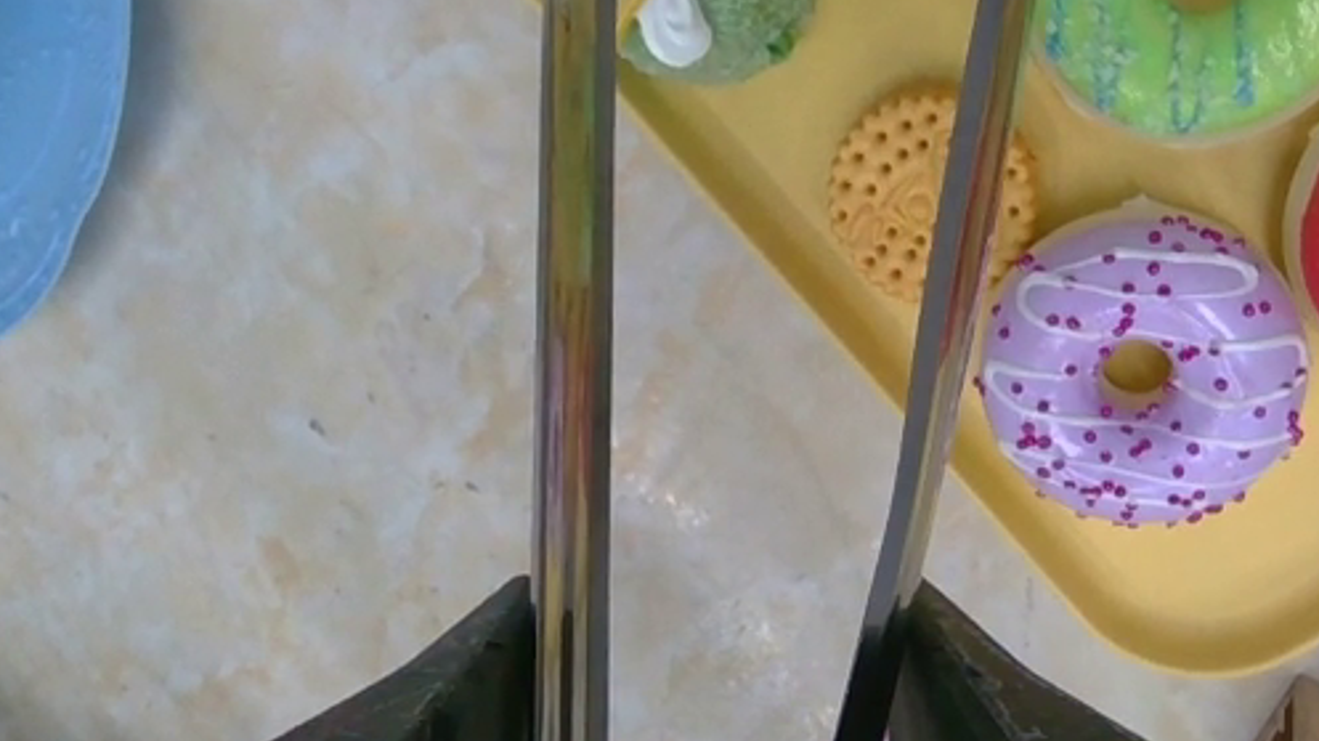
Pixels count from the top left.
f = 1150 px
Which way does the purple donut @ (1142, 277) travel if it's shoved inward, toward the photo's middle, left or right?
A. right
B. left
=> B
Compared with panning left, does panning the camera right carry more or less chance of the purple donut @ (1142, 277) blocking the middle of the view?
A. less
B. more
=> B
